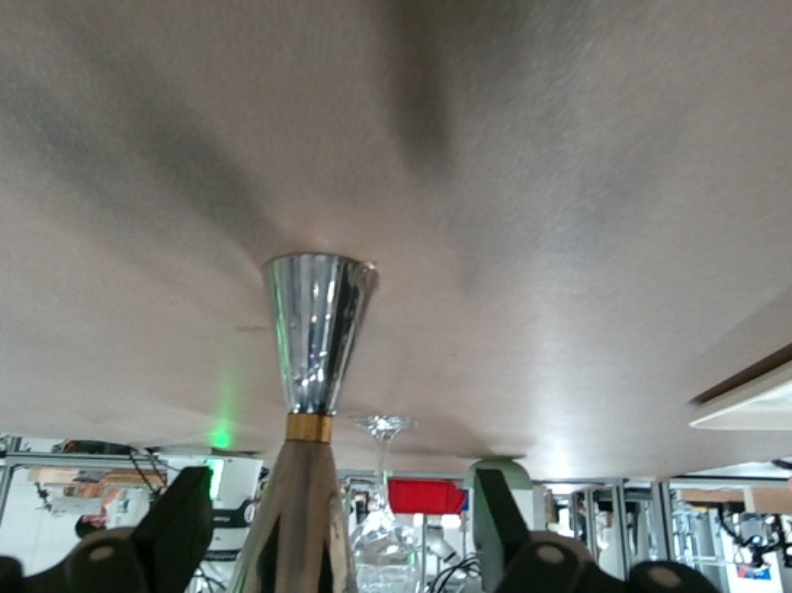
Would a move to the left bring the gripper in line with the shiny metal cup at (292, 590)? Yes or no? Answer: Yes
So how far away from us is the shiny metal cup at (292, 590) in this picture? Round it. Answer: 0.15 m
